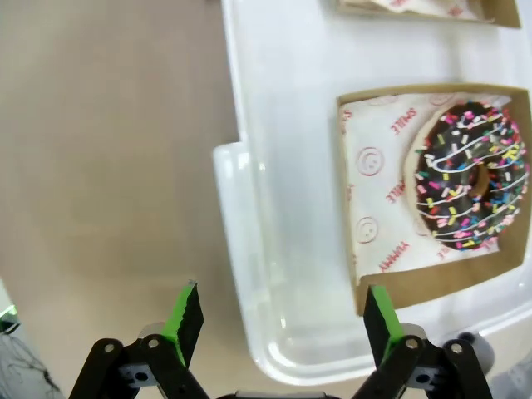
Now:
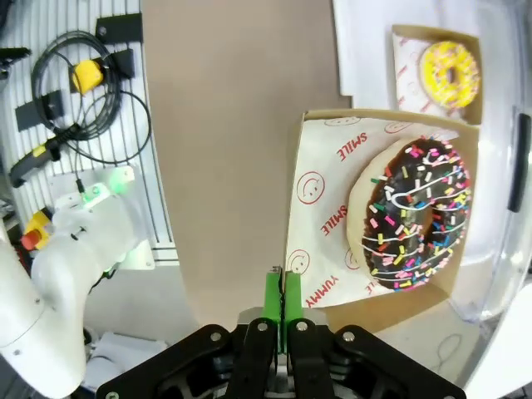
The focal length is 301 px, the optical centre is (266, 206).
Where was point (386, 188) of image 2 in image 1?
moved
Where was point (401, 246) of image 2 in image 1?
moved
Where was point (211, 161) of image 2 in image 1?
[16, 164]
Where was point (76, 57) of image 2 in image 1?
out of view
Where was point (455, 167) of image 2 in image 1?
moved
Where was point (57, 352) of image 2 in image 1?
out of view
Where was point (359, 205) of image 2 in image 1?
moved
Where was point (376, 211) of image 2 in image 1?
moved
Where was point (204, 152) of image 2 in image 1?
[8, 150]
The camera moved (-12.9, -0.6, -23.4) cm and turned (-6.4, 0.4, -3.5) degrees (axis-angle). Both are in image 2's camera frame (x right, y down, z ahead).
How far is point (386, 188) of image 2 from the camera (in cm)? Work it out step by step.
In image 1: it moved, so can't triangulate
Depth: about 13.5 cm
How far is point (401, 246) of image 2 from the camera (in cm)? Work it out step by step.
In image 1: it moved, so can't triangulate
Depth: about 14.5 cm
